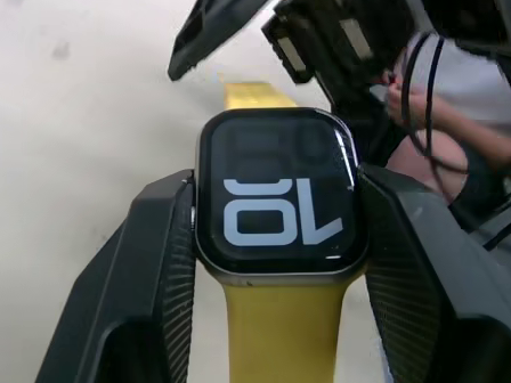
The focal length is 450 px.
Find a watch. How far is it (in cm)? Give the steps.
Pixel: (281, 235)
Endpoints: (196, 247), (365, 247)
Size in the image = 365 - 196 = 169 px
Real size ≈ 3.2 cm
Distance from the camera = focal length * real size / size in the image = 450 * 3.2 / 169 = 8.5 cm
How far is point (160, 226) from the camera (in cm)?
7.5
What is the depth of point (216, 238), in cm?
8.8
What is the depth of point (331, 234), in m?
0.087
